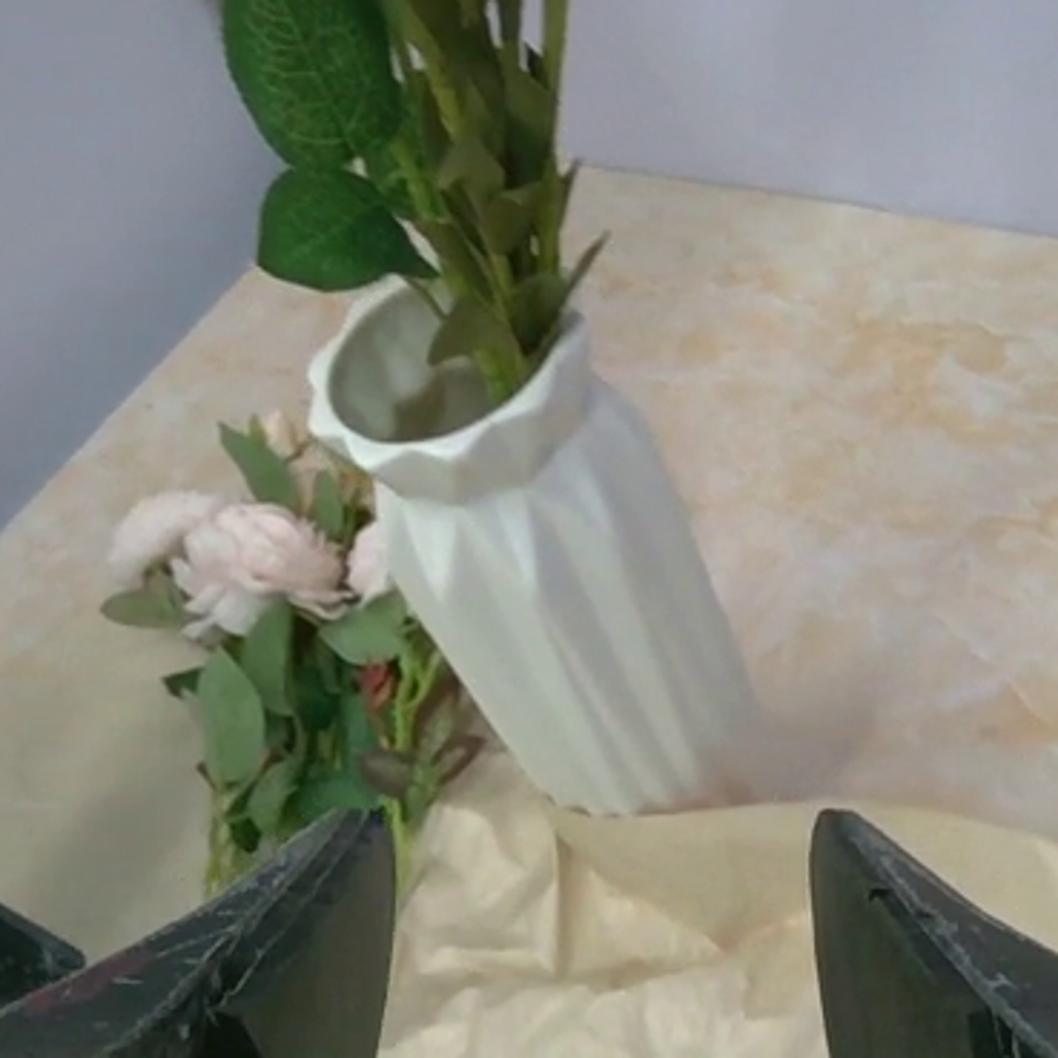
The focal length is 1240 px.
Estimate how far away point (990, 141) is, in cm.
58.1
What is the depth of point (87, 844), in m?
0.55
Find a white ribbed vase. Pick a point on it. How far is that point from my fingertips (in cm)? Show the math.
Where the fingertips would meet: at (592, 836), depth ≈ 14.9 cm
White ribbed vase: at (546, 554), depth ≈ 30.2 cm
Ahead = object depth − fingertip depth = 30.2 − 14.9 = 15.3 cm
Right of the fingertips ≈ -1.5 cm
Down from the fingertips ≈ -4.7 cm
Total distance = √(ahead² + right² + down²) = √(15.3² + (-1.5)² + (-4.7)²) = 16.1 cm
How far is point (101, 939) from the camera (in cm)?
51.8
